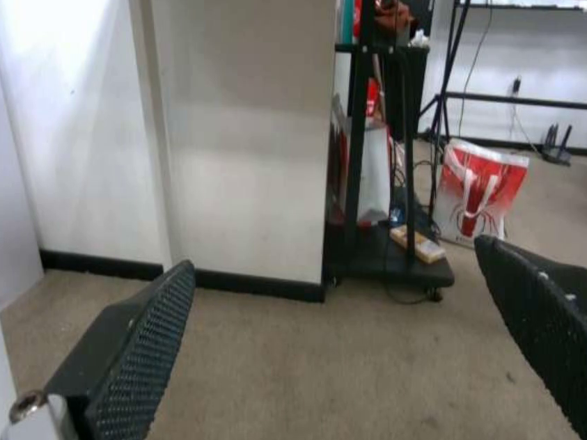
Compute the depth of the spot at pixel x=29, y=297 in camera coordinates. 0.999 m.
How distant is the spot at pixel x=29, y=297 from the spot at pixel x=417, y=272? 1.161 m.
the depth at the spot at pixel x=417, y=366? 0.843 m.
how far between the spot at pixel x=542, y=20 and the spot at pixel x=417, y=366 2.682 m.
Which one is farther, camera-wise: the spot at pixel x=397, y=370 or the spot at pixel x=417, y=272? The spot at pixel x=417, y=272.
